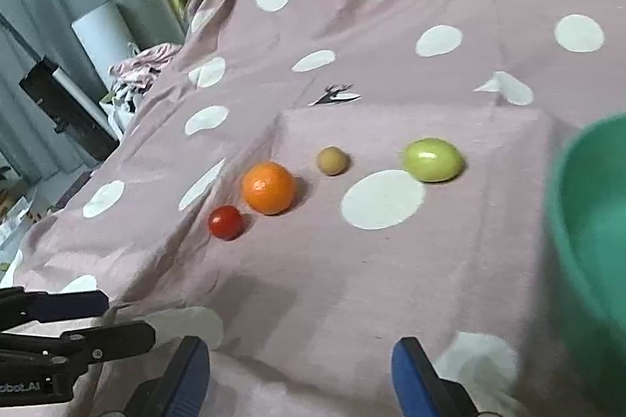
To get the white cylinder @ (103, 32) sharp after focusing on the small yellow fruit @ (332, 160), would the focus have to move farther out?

yes

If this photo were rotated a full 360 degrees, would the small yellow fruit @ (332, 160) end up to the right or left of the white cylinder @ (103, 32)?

right

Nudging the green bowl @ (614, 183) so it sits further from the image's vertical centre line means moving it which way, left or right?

right

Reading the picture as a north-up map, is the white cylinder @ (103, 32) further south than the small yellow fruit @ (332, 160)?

no

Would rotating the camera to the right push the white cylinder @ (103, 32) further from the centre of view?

yes

